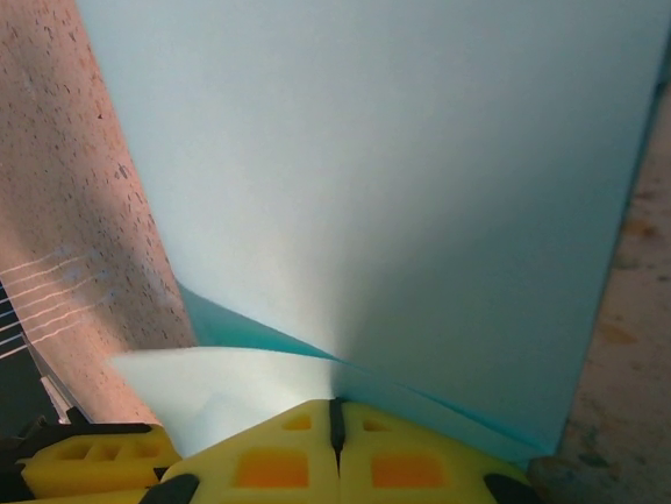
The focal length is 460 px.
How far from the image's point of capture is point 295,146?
2.87 inches

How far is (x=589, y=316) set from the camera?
0.050m

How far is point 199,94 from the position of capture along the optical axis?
8.7cm

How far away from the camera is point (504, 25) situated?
4.5 centimetres

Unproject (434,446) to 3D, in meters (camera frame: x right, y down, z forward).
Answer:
(0.015, 0.030, 0.070)

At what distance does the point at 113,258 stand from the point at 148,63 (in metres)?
0.096

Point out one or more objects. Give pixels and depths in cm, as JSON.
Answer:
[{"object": "sheet", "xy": [402, 170], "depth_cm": 6.0}]

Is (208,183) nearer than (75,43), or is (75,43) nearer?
(208,183)

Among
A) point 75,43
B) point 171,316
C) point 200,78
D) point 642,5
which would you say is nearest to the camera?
point 642,5

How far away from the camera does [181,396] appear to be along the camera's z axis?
140 mm

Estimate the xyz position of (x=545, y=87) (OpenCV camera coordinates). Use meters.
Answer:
(0.021, -0.016, 0.044)

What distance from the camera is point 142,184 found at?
4.87 inches

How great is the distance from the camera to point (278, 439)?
7.2cm

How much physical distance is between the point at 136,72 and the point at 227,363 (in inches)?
2.90

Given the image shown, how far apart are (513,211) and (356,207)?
2.4cm

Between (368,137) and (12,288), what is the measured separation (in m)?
0.556

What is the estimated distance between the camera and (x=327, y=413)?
0.083 metres

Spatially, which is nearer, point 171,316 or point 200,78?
point 200,78
